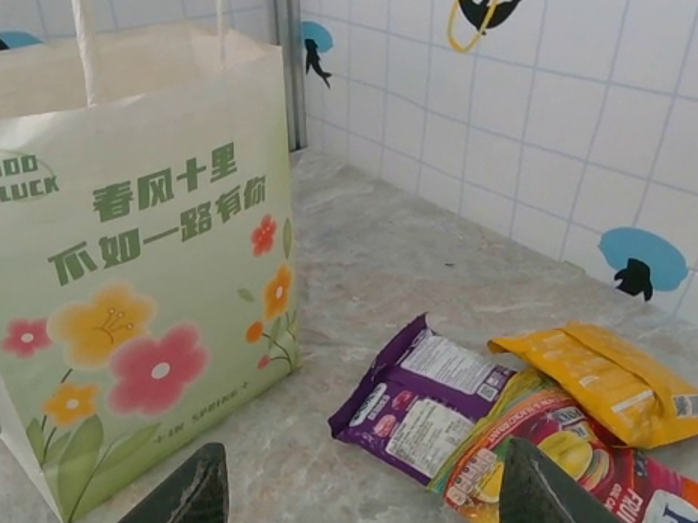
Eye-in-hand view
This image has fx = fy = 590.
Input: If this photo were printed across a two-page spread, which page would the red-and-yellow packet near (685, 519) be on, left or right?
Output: Right.
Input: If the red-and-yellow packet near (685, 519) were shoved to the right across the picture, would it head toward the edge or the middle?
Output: The edge.
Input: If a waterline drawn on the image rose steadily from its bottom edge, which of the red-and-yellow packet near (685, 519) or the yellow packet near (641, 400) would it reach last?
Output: The yellow packet.
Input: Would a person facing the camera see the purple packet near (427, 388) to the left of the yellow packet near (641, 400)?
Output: No.
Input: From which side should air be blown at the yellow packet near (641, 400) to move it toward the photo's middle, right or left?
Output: Right.
